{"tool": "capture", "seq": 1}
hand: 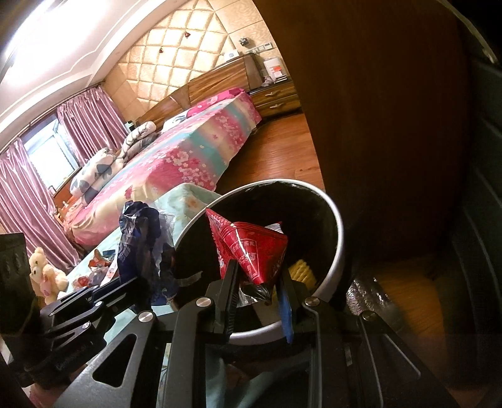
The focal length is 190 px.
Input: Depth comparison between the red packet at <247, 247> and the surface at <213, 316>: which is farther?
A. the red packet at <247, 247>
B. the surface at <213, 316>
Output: A
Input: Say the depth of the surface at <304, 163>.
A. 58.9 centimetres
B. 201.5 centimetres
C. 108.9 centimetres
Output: C
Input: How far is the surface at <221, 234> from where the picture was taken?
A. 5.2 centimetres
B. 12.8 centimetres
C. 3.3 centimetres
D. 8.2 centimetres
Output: B
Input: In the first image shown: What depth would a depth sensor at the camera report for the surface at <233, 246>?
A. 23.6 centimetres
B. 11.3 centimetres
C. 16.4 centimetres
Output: B
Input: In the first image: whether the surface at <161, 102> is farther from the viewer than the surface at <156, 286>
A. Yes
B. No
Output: A
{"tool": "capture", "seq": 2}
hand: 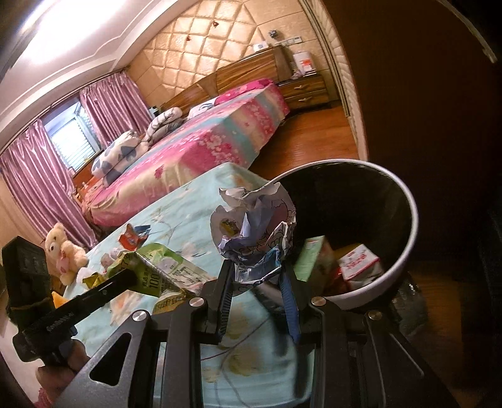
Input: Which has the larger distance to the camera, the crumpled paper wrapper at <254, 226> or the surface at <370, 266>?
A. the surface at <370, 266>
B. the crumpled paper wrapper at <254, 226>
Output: A
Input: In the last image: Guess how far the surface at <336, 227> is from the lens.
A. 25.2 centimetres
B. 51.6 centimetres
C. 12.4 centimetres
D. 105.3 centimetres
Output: A
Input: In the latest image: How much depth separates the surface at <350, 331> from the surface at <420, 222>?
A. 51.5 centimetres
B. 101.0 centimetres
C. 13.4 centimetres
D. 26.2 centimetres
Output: D
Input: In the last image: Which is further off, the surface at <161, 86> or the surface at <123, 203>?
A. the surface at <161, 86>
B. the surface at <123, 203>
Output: A
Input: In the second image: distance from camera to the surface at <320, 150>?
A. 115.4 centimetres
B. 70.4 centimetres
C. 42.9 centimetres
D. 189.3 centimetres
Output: A
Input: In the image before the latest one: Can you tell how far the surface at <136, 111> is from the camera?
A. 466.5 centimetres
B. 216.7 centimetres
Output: B
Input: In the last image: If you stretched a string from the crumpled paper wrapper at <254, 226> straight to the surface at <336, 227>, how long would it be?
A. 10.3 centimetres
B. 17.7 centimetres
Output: B
